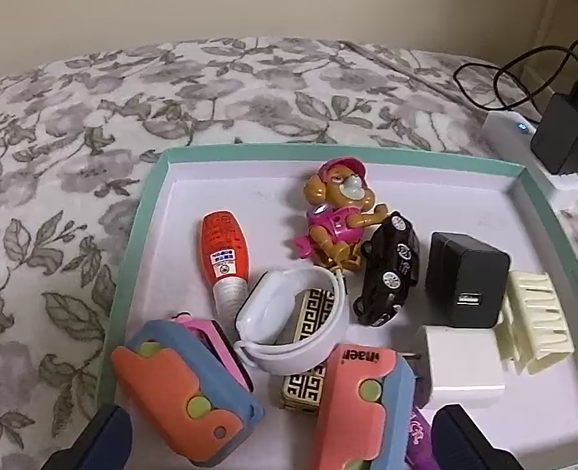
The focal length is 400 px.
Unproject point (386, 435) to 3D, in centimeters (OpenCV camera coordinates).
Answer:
(4.3, 8.5, 15.3)

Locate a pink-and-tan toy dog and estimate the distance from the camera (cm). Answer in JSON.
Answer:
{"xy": [336, 217], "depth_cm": 24.2}

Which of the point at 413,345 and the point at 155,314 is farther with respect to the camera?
the point at 155,314

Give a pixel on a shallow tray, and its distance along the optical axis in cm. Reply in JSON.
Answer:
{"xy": [134, 243], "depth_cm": 22.7}

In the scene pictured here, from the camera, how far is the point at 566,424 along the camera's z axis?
0.177m

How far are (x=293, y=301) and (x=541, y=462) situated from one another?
171 mm

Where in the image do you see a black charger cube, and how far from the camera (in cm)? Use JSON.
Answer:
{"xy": [466, 278], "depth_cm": 18.5}

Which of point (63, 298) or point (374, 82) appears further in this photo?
point (374, 82)

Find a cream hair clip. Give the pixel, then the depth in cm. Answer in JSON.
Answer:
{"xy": [538, 331], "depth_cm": 16.9}

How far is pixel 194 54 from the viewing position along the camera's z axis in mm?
467

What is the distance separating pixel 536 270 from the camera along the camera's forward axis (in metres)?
0.253

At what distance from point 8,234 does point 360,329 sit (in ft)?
0.913

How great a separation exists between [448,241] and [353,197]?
0.221ft

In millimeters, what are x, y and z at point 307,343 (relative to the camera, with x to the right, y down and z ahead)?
(8, 48, 172)

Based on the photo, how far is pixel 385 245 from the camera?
0.224m

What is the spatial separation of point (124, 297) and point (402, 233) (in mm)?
162

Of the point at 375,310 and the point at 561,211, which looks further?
the point at 561,211

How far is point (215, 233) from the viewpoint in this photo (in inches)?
9.32

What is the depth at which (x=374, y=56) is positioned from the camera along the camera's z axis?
47.4 cm

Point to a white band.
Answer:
(294, 321)

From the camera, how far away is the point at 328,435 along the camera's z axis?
0.511 ft

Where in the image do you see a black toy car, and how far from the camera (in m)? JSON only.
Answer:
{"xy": [389, 269], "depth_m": 0.209}

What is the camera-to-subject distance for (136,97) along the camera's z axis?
0.395m
